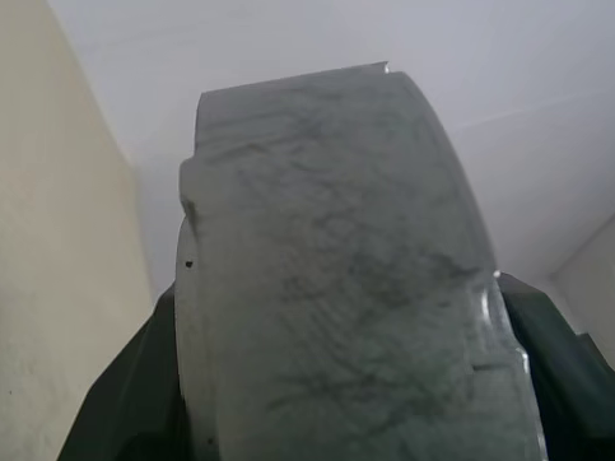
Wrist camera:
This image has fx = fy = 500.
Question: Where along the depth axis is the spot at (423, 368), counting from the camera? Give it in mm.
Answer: 59

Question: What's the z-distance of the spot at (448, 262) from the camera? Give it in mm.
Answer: 63

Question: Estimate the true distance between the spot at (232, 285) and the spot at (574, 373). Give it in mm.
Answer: 44

